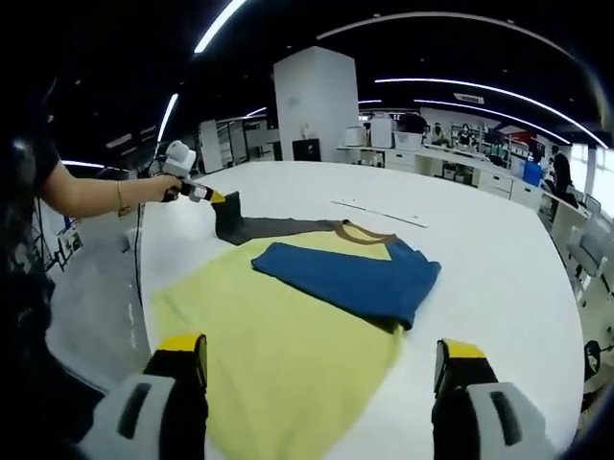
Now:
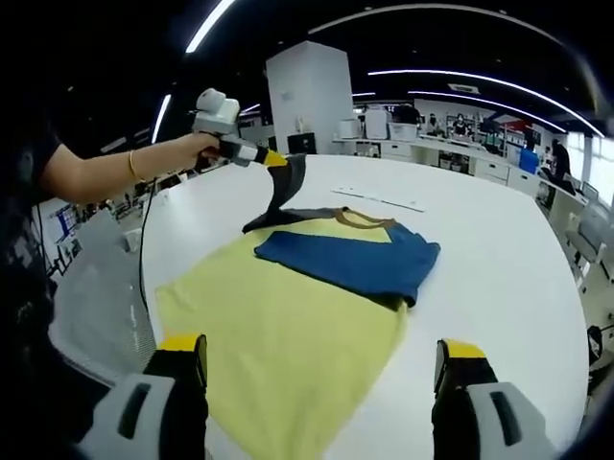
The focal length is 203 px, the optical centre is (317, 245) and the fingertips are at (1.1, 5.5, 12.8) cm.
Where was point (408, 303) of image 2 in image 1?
[404, 326]
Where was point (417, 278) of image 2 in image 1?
[415, 300]
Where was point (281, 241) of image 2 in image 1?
[279, 254]
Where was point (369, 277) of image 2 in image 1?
[367, 297]
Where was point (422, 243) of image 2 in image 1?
[423, 262]
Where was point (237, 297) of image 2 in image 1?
[232, 311]
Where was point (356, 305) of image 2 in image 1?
[351, 325]
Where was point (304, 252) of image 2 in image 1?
[302, 267]
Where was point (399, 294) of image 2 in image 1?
[395, 317]
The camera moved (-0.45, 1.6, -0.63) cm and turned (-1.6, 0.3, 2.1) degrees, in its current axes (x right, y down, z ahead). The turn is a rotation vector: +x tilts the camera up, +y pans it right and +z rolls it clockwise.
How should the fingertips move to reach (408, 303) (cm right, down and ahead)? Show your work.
In image 1: (404, 326)
Lens distortion: too large to triangulate
Estimated depth: about 22.5 cm
Right of the camera: about 11.2 cm
Down from the camera: about 7.1 cm
From the fingertips = (right, down, depth) - fingertips = (11.2, 7.1, 22.5) - (1.1, 5.5, 12.8) = (10.1, 1.6, 9.7) cm
Between the fingers? no
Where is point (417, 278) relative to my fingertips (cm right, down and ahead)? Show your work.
In image 1: (415, 300)
Lens distortion: too large to triangulate
Estimated depth: about 24.5 cm
Right of the camera: about 13.4 cm
Down from the camera: about 4.4 cm
From the fingertips = (right, down, depth) - fingertips = (13.4, 4.4, 24.5) - (1.1, 5.5, 12.8) = (12.3, -1.1, 11.7) cm
Between the fingers? no
